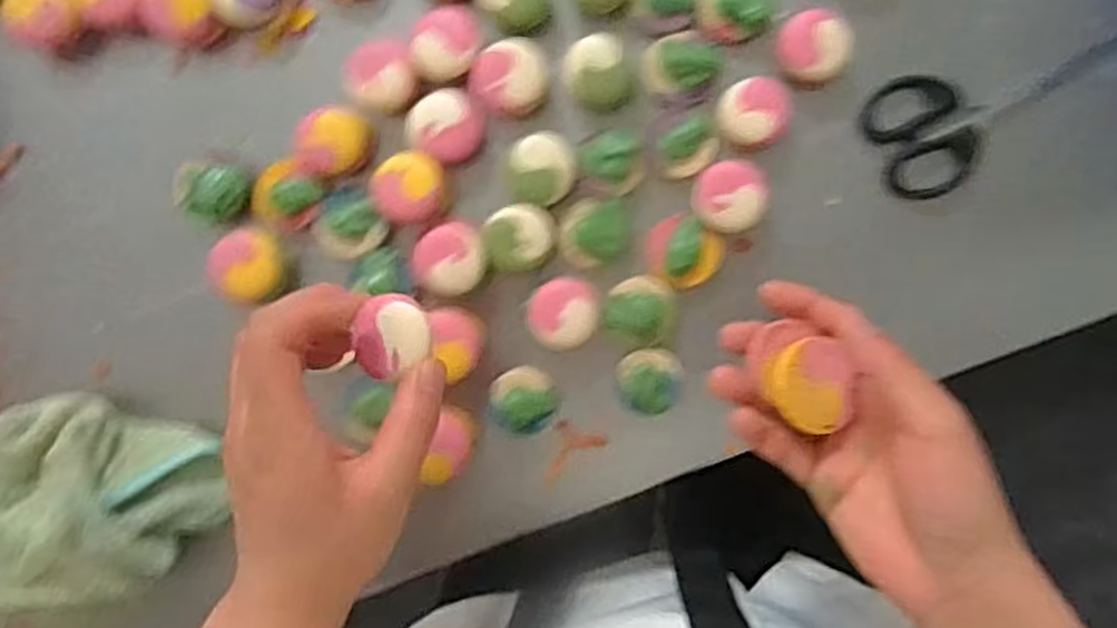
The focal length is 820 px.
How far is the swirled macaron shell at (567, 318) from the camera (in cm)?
43.6
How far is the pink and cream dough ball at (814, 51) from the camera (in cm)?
44.4
